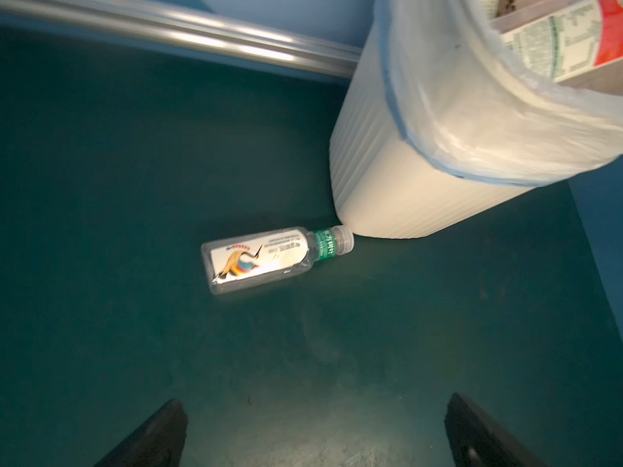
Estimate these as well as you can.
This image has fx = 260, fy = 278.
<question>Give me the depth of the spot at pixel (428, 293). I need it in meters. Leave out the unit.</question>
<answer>0.437</answer>
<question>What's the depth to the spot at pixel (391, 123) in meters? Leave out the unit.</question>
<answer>0.256</answer>
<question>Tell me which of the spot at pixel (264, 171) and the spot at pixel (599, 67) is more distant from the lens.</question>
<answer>spot at pixel (264, 171)</answer>
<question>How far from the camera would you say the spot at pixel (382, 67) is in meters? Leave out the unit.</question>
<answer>0.259</answer>
